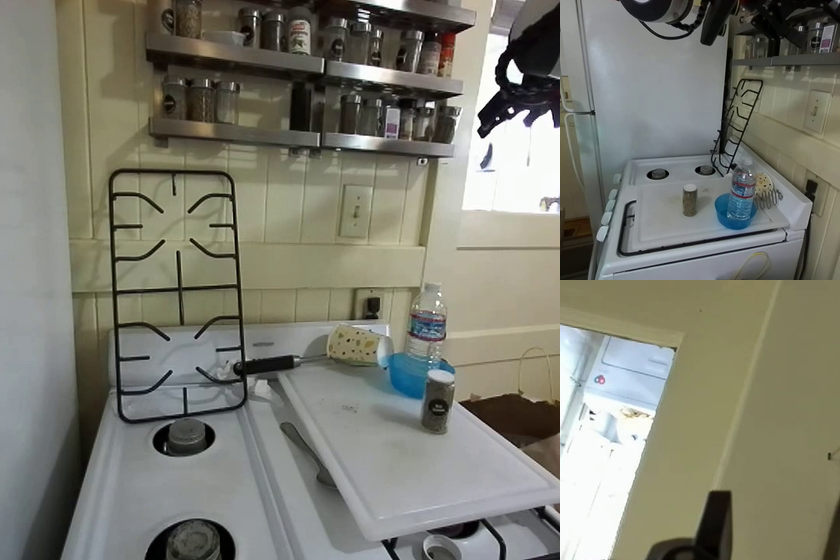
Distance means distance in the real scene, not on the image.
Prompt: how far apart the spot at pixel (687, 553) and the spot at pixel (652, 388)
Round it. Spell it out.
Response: three hundred thirty centimetres

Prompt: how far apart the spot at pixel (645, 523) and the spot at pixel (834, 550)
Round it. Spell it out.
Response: twenty-two centimetres

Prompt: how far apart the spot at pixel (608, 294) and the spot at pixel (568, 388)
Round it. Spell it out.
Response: two hundred ninety-seven centimetres

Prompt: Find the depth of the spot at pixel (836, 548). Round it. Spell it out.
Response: thirty-three centimetres

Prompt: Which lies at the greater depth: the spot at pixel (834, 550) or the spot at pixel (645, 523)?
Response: the spot at pixel (645, 523)

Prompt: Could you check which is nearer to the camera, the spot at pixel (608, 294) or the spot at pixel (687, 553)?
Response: the spot at pixel (687, 553)

